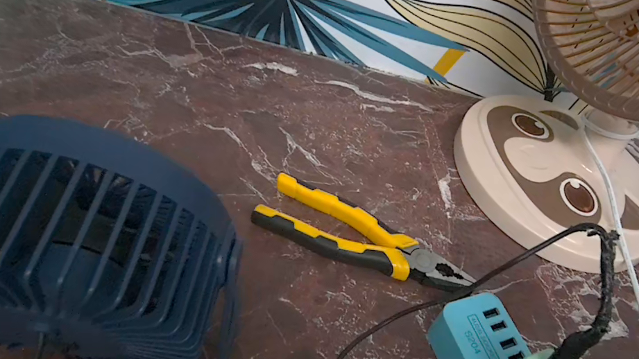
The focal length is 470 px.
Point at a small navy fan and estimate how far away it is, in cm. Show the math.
Position in the image: (63, 235)
Opposite edges: (49, 345), (79, 124)
Span in pixels = sqrt((79 - 49)^2 + (345 - 124)^2) = 223 px
True span ≈ 9.2 cm
Distance = focal length * true span / span in pixels = 470 * 9.2 / 223 = 19.4 cm
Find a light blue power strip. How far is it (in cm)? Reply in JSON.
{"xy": [465, 342], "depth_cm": 30.5}
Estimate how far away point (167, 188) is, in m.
0.20
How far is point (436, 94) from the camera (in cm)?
54.0
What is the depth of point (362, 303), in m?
0.34
